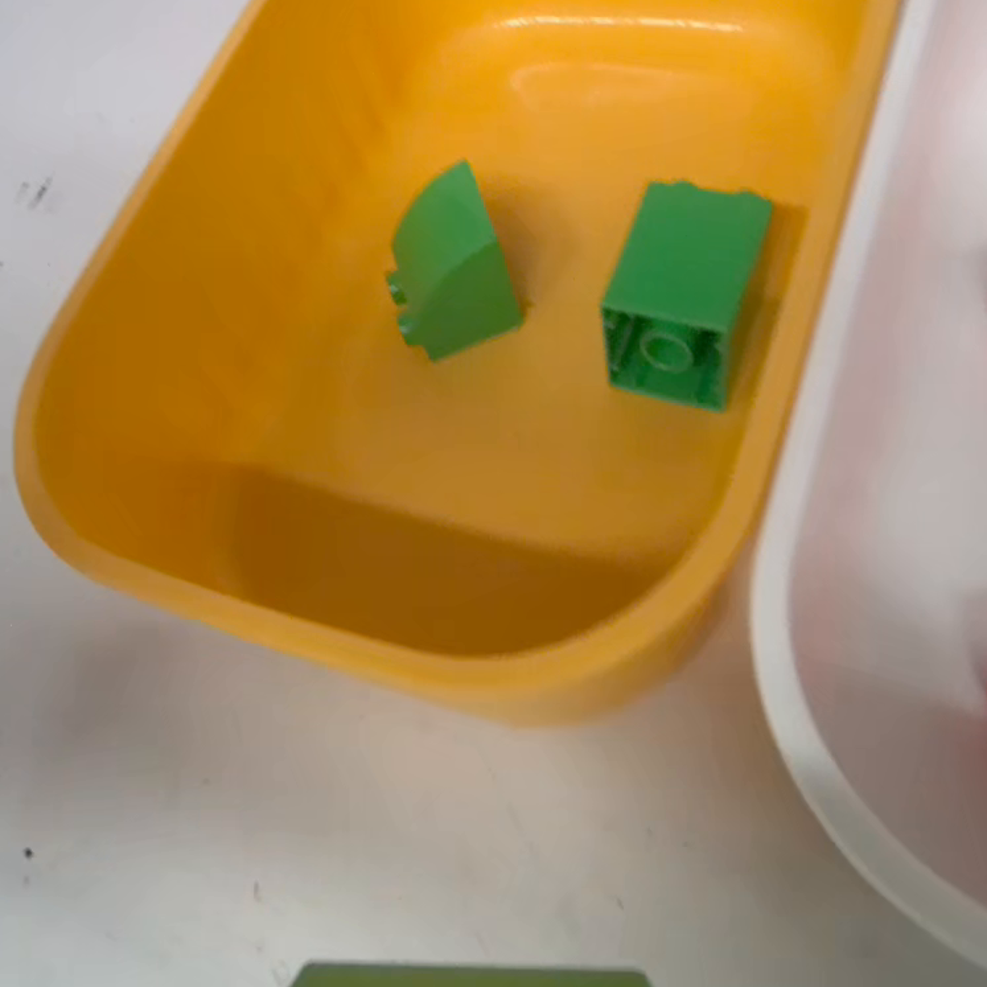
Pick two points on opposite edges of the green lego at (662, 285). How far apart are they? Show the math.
True size ≈ 3.1 cm
Opposite edges: (613, 274), (742, 305)
Size in pixels = √((742 - 613)² + (305 - 274)²) = 133 px
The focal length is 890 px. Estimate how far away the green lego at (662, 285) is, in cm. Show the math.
Distance = focal length · true size / size in pixels = 890 · 3.1 / 133 = 20.7 cm
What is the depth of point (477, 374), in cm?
25.2
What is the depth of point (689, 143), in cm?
27.0
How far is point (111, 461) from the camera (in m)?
0.22
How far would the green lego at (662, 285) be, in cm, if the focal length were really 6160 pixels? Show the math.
Distance = focal length · true size / size in pixels = 6160 · 3.1 / 133 = 143.6 cm
